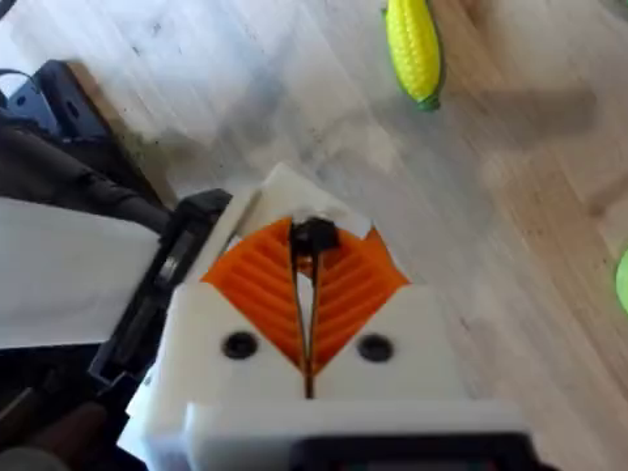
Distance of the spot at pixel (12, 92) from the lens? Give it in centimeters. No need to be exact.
44

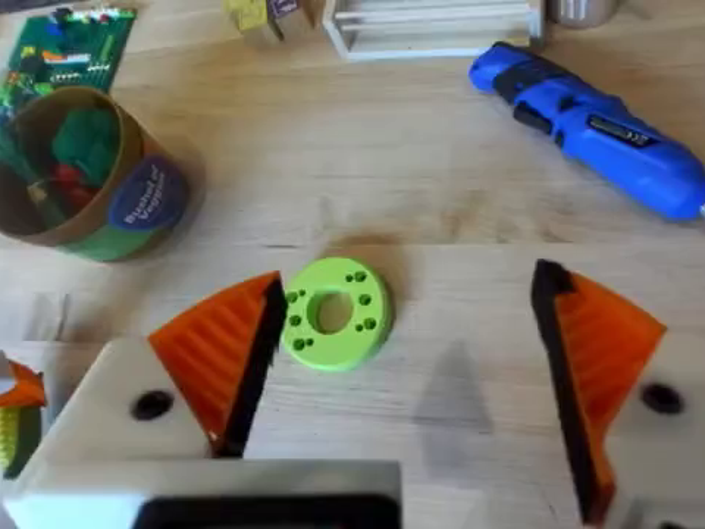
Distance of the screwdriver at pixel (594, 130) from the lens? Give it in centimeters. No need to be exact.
38

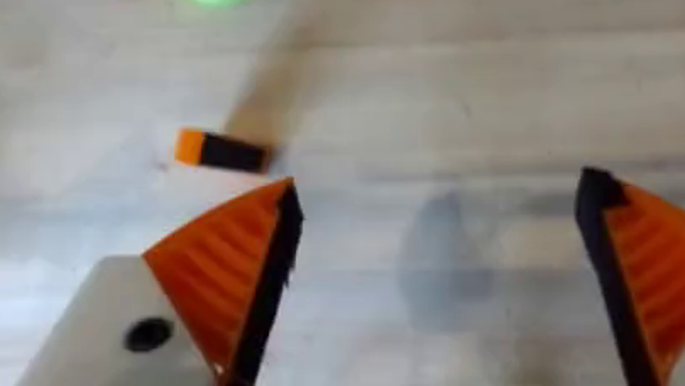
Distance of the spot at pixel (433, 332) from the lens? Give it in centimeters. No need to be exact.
38

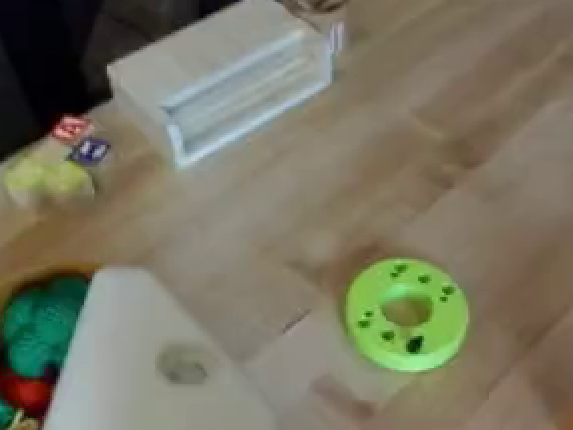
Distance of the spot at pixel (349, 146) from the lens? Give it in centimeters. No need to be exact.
69

